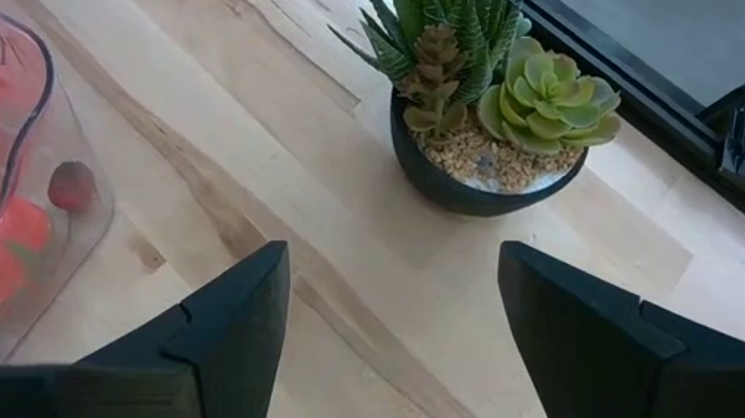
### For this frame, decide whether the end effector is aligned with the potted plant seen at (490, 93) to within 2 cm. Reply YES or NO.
NO

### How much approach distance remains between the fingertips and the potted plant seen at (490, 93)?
About 13 cm

